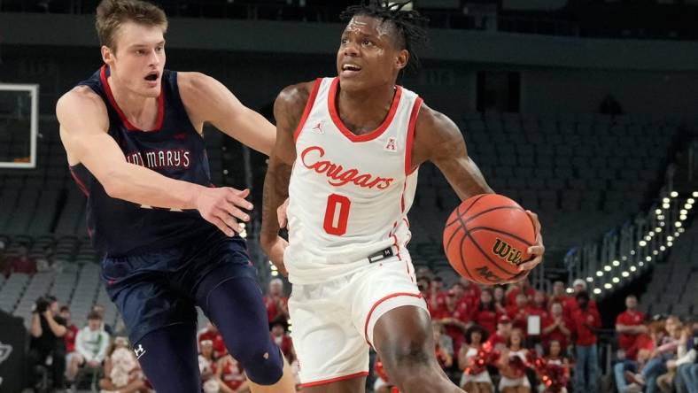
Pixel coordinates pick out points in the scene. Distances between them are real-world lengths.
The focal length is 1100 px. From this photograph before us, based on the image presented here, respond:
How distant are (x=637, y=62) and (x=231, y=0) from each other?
359 inches

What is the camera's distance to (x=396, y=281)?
4879 millimetres

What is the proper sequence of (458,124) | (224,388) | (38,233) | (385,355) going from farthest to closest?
1. (458,124)
2. (38,233)
3. (224,388)
4. (385,355)

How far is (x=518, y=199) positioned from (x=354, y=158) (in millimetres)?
16596

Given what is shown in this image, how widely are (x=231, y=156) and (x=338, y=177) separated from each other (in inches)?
730

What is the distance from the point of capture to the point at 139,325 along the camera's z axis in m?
5.09

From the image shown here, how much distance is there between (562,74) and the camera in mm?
26406

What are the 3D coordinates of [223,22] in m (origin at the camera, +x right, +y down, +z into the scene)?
(-2.66, -3.69, 23.34)

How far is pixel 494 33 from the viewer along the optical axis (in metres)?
24.0

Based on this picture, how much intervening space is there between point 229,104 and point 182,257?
766 millimetres

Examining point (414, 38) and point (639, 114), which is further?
point (639, 114)

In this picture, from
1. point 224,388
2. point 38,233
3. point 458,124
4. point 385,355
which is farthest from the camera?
point 458,124

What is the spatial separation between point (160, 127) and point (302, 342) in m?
1.20

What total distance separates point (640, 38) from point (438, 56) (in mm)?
4799

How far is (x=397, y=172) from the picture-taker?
5.03 metres

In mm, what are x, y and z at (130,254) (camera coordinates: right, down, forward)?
(-1037, 275, 5230)

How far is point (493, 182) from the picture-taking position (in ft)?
70.7

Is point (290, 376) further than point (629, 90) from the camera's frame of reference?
No

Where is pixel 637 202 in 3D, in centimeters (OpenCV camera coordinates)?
(553, 11, 2112)

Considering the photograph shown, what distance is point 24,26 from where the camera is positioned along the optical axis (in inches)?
904

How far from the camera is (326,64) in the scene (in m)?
25.4

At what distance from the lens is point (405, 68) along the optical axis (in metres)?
5.55

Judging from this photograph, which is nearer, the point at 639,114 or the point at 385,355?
the point at 385,355
